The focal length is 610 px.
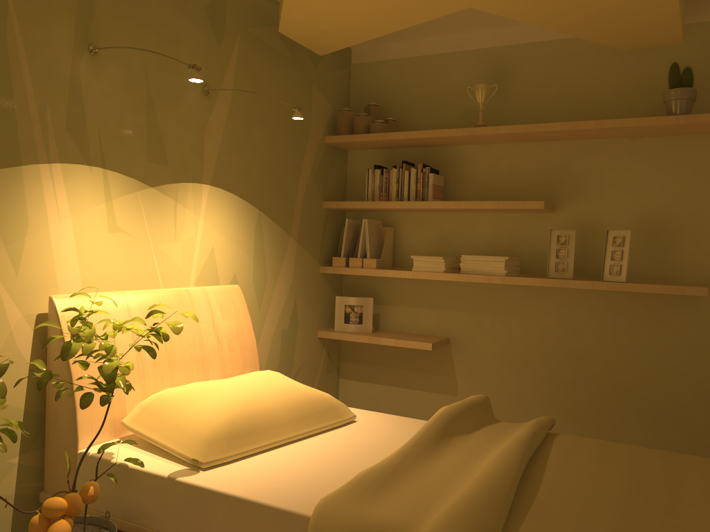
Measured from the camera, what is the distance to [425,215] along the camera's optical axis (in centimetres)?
379

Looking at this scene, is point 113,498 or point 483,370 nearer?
point 113,498

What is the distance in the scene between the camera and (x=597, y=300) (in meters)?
3.34

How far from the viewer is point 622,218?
327 centimetres

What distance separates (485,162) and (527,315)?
926mm

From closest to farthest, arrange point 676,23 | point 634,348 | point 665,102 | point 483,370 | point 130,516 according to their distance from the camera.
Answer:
point 130,516 → point 676,23 → point 665,102 → point 634,348 → point 483,370

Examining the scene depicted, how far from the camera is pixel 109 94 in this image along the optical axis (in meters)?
2.35

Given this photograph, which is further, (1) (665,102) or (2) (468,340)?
(2) (468,340)

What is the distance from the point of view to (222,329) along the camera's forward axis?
2789 millimetres

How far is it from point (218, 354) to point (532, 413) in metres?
1.85

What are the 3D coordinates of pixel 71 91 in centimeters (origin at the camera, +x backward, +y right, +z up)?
(-221, -102, 63)

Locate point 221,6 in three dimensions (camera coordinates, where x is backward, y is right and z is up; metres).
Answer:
(-2.89, -0.63, 1.22)

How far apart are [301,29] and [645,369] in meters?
2.47

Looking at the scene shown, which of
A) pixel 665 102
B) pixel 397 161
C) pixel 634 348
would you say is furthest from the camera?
pixel 397 161

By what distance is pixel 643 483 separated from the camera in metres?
1.84

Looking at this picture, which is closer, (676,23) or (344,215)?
(676,23)

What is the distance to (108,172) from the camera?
93.2 inches

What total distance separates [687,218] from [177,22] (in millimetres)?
2631

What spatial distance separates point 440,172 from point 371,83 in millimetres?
765

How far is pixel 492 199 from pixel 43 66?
241 centimetres

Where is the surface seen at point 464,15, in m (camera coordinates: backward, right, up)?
(-3.39, 0.61, 1.38)

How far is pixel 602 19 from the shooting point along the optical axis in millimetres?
2735

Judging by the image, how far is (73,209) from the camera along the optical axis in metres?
2.24
